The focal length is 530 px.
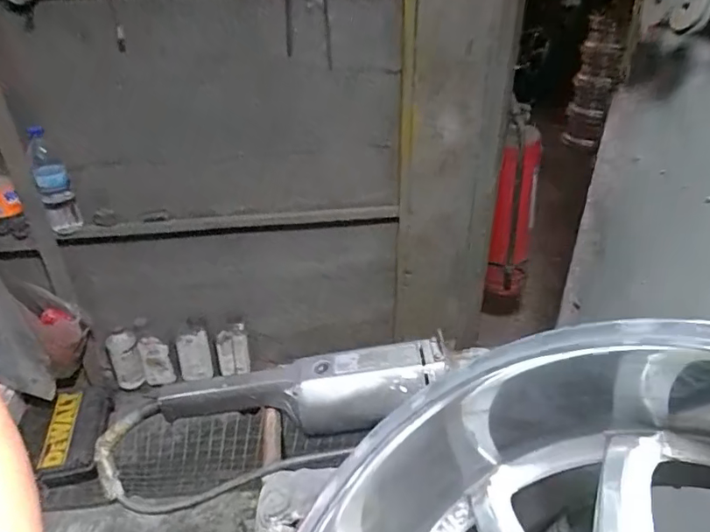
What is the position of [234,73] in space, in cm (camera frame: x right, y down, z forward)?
(-28.1, -44.7, 122.4)

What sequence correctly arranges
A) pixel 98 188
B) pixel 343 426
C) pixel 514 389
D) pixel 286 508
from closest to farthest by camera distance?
pixel 514 389, pixel 286 508, pixel 343 426, pixel 98 188

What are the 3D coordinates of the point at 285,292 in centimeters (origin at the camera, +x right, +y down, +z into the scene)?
(-19.7, 7.6, 149.7)

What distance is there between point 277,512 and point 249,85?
1.01 m

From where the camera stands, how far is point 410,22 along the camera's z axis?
106.1cm

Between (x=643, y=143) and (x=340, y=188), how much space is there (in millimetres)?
741

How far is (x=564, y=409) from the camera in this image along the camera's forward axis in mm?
401

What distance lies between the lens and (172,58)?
1.15 metres

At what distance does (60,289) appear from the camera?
4.272 ft

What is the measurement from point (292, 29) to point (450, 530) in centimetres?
106.3

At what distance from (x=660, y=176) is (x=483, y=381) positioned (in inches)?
20.01

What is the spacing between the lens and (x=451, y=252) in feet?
4.87

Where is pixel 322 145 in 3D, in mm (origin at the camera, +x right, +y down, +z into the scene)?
(-81, -300, 1310)

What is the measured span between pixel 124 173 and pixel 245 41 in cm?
41.5

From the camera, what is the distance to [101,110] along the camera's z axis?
3.830 ft

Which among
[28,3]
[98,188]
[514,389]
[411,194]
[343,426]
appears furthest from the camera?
[411,194]

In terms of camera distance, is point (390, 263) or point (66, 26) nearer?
point (66, 26)

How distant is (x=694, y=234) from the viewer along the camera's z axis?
0.69m

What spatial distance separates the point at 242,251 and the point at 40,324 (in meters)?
0.53

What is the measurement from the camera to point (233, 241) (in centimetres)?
145.1

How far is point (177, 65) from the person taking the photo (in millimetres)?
1167

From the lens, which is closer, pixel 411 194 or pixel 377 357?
pixel 377 357

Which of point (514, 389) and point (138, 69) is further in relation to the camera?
point (138, 69)
